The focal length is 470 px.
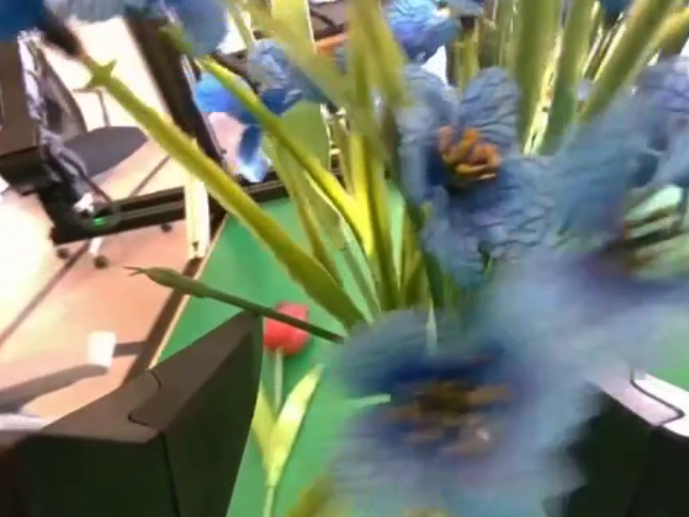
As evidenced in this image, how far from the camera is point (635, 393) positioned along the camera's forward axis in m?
0.067

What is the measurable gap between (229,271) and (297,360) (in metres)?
0.183

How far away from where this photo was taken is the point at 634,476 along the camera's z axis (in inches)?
2.46

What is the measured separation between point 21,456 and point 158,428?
0.024 m

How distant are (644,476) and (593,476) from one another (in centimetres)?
1.1

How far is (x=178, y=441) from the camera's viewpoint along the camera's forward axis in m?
0.061

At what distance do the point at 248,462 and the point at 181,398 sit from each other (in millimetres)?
278

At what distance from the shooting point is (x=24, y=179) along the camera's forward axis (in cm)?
63.6

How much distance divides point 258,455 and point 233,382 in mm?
260

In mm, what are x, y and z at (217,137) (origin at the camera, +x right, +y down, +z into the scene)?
(-163, -156, 604)

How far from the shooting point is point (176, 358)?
0.257 ft

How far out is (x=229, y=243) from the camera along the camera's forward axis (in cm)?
57.3

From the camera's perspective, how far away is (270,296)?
466 millimetres

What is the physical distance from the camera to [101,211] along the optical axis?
702mm

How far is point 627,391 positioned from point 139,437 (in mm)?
66

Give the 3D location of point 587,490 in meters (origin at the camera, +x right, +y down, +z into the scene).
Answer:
(0.037, 0.035, 0.072)

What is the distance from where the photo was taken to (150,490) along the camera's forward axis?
2.14 inches

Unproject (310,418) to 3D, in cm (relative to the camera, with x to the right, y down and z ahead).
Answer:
(-2.3, 11.2, 33.2)
